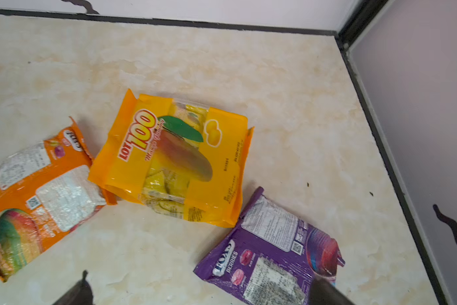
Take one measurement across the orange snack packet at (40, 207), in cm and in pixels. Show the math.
Real span ~ 11.8 cm
Edges: (12, 155), (58, 241)
Span in pixels = sqrt((58 - 12)**2 + (241 - 155)**2) = 98 px
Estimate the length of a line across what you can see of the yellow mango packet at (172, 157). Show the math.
Real span ~ 14.0 cm
Edges: (159, 212), (187, 102)
Span in pixels = sqrt((187 - 159)**2 + (212 - 102)**2) = 114 px
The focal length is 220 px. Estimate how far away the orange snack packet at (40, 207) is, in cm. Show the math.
Depth = focal length * real span / span in pixels = 220 * 11.8 / 98 = 26.5 cm
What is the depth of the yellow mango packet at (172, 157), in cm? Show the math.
Depth = focal length * real span / span in pixels = 220 * 14.0 / 114 = 27.0 cm
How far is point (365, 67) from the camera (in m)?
0.461
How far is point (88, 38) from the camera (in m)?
0.398
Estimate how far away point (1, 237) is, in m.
0.250
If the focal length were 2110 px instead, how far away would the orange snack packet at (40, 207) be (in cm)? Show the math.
Depth = focal length * real span / span in pixels = 2110 * 11.8 / 98 = 254.1 cm
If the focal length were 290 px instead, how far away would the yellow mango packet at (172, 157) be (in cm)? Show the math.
Depth = focal length * real span / span in pixels = 290 * 14.0 / 114 = 35.6 cm
